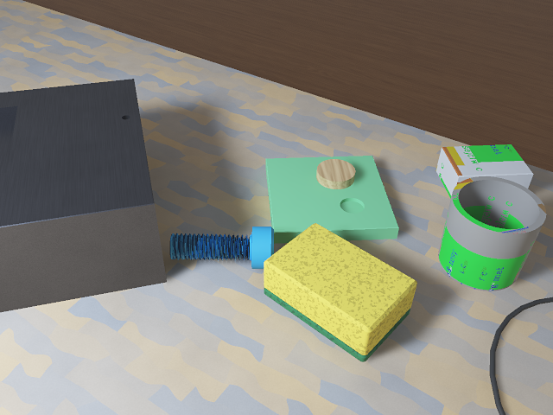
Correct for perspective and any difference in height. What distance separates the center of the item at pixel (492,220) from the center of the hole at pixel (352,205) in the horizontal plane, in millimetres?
105

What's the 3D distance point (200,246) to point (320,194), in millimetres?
118

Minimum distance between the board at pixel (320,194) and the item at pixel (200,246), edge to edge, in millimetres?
6

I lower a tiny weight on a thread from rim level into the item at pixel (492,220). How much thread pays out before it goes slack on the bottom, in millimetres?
50

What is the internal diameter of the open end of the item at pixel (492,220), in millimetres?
54

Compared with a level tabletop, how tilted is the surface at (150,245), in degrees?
90

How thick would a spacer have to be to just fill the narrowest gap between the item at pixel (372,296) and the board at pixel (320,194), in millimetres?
13

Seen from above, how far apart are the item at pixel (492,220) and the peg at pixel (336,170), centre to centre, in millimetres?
135

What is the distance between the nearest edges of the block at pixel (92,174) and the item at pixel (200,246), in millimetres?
5

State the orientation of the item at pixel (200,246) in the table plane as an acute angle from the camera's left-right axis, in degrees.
0

